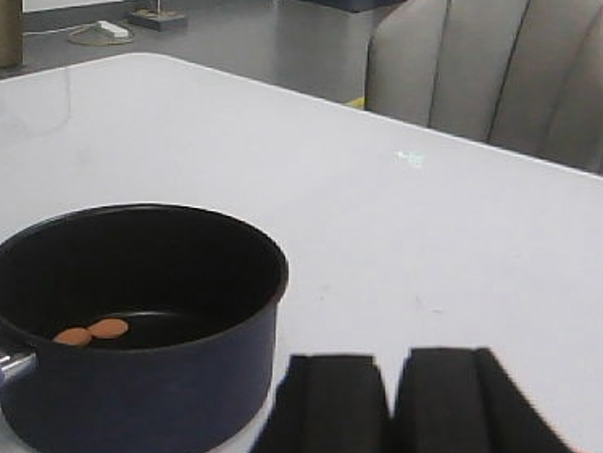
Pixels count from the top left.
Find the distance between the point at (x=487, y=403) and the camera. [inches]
4.3 inches
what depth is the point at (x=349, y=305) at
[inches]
24.3 inches
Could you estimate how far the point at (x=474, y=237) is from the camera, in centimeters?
73.7 centimeters
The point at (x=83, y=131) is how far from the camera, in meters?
0.902 meters
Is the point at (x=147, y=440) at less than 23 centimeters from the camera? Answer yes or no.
no
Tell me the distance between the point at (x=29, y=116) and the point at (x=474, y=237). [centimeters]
52.2 centimeters
